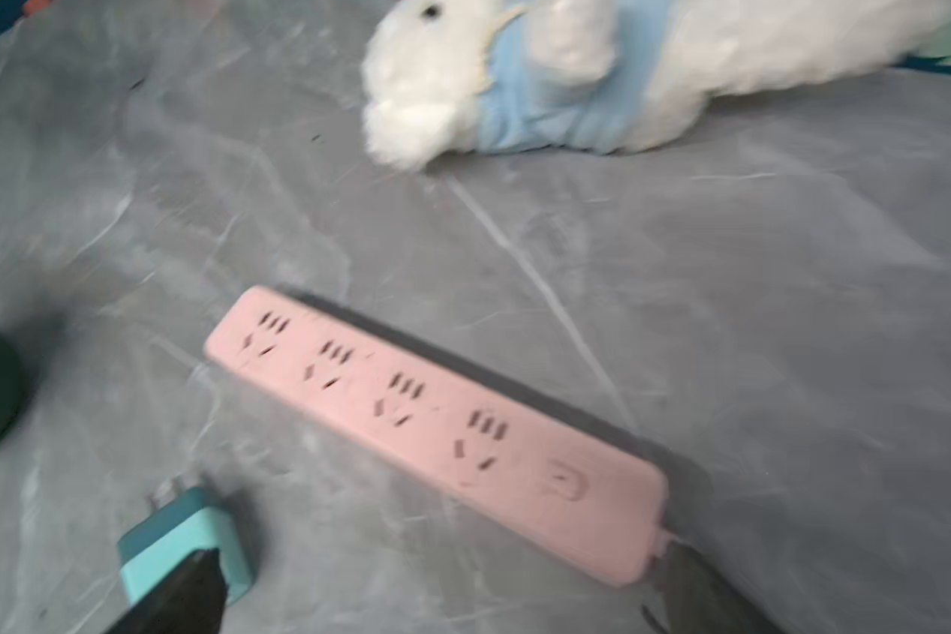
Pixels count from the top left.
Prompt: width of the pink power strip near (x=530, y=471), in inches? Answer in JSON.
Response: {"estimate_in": 2}

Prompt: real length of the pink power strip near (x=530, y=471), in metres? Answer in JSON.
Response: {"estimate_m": 0.23}

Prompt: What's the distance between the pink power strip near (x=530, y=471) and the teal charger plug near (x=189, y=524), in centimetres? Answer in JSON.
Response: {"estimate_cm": 15}

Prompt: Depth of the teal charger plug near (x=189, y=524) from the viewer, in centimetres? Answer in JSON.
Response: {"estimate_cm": 22}

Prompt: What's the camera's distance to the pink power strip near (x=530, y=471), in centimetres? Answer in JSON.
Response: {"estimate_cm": 21}

